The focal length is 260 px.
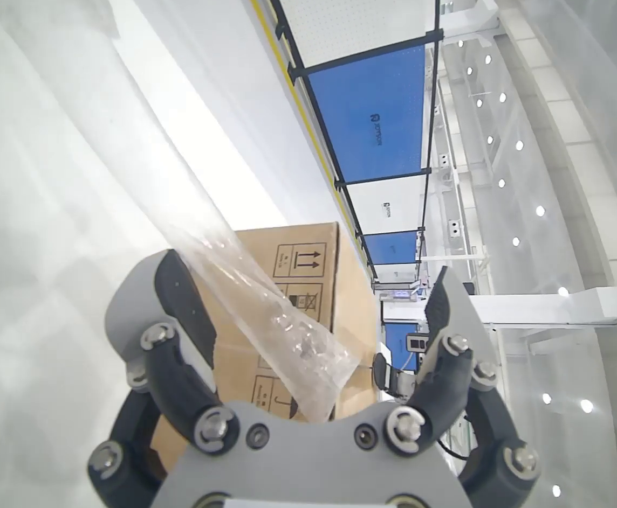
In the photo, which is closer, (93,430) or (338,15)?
(93,430)

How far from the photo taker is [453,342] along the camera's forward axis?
0.08 m

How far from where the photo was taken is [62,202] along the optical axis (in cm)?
17.4

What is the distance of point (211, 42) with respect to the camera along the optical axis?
1.21 meters

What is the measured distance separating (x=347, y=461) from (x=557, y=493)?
7160 mm

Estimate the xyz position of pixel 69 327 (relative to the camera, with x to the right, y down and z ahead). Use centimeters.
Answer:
(-16.7, 5.2, 17.5)

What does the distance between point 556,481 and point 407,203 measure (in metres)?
5.70

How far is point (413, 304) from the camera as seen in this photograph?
5919 mm

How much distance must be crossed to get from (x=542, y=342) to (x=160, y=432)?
7.03m

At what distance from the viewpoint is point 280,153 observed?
186.9 cm

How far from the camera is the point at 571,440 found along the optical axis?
12.653 feet

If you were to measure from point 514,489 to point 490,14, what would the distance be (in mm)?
7022

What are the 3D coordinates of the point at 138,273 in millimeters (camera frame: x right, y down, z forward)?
(-60, 7, 90)

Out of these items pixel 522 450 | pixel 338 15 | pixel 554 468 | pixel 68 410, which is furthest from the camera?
pixel 554 468

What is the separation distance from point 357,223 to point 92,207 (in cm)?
389.3

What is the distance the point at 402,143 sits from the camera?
258.3cm

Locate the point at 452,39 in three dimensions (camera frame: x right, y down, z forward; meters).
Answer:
(2.819, -4.243, 4.763)

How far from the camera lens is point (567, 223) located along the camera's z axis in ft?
14.79

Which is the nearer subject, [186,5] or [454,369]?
[454,369]

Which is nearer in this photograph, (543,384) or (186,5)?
(186,5)

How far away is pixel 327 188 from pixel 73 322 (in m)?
2.90

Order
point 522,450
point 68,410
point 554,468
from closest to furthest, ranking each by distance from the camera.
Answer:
point 522,450 < point 68,410 < point 554,468

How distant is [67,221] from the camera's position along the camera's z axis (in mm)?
177
